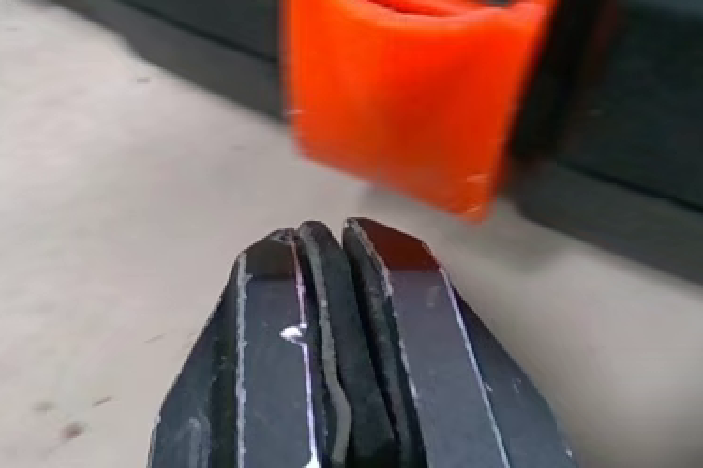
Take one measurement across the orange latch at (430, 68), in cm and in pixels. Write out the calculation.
Physical span ≈ 2.9 cm
Opposite edges: (284, 22), (520, 97)
Apparent span = √((520 - 284)² + (97 - 22)²) = 248 px
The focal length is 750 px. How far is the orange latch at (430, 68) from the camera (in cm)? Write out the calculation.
Depth = focal length × physical span / apparent span = 750 × 2.9 / 248 = 8.8 cm
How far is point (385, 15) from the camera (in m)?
0.079
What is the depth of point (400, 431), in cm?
6.1
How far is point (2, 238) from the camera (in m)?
0.130
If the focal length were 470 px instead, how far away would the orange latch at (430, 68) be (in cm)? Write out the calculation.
Depth = focal length × physical span / apparent span = 470 × 2.9 / 248 = 5.5 cm
